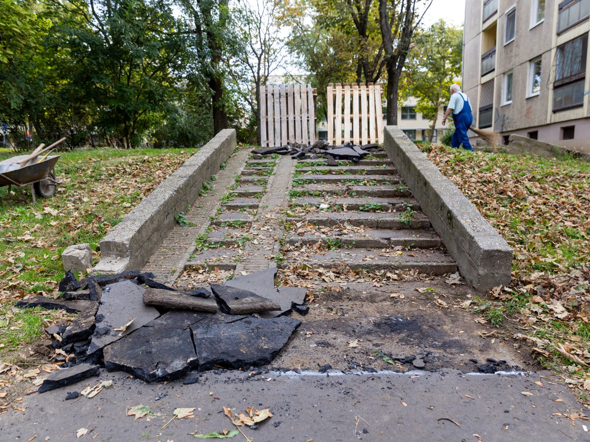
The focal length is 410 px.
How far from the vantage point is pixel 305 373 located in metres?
3.13

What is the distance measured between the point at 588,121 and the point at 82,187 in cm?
1536

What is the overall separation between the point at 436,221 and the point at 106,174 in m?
6.63

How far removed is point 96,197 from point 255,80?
19.5 metres

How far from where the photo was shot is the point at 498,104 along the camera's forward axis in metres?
20.7

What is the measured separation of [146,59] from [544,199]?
12.6 m

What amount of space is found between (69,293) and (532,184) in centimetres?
782

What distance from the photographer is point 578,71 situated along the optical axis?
14.4 metres

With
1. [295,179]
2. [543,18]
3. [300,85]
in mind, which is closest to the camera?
[295,179]

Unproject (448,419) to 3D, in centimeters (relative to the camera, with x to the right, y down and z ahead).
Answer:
(96, 124, 261)

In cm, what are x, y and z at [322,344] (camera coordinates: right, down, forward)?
(24, 108, 358)

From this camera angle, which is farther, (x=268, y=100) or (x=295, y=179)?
(x=268, y=100)

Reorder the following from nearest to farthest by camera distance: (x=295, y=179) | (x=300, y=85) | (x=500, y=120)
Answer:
(x=295, y=179) < (x=300, y=85) < (x=500, y=120)

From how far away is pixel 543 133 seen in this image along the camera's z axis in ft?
55.0

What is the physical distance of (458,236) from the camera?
523 centimetres

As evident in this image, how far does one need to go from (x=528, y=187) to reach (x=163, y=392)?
7274 millimetres

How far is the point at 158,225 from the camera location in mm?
5795

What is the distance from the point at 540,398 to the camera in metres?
2.85

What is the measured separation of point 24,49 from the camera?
11628 mm

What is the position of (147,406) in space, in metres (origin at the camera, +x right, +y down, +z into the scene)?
(-0.98, 1.24, 2.71)

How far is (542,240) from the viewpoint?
18.6ft

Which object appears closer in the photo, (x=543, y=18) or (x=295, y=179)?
(x=295, y=179)

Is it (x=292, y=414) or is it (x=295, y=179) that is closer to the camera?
(x=292, y=414)
